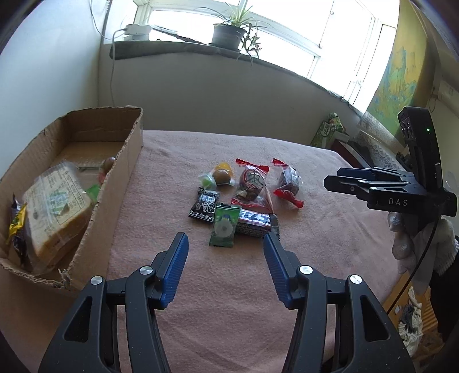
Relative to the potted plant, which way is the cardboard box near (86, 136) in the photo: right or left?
Left.
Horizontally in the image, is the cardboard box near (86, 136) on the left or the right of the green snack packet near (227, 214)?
Left.
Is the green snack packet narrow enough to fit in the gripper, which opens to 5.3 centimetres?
Yes.
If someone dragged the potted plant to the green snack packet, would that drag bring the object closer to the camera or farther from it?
Closer.
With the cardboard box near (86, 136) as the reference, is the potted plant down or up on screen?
Up.
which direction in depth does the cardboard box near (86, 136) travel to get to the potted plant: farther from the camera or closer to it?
Farther.
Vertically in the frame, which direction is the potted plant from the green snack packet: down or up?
Up.
